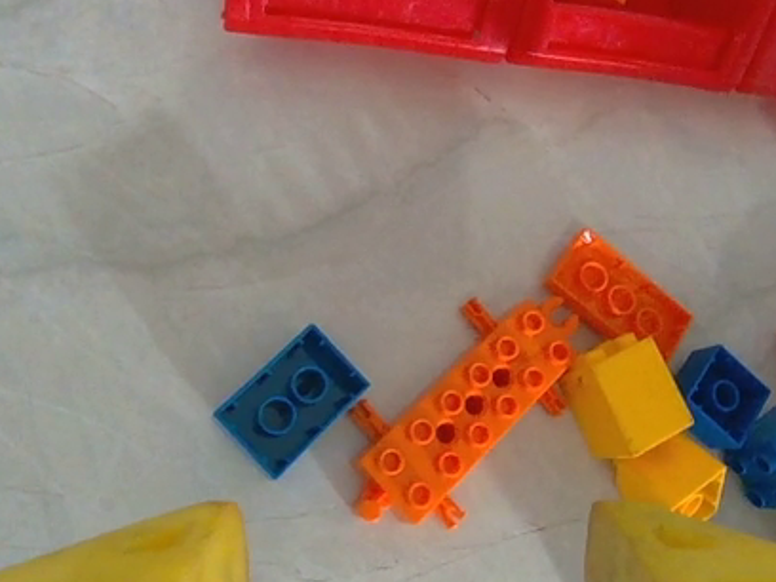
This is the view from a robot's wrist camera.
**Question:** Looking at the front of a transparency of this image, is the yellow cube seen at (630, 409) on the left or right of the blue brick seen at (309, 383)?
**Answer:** right

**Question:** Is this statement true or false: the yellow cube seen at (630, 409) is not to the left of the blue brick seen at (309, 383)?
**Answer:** true

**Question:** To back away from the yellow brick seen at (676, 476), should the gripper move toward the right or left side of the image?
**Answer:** left

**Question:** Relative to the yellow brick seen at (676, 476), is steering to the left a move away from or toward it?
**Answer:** away from

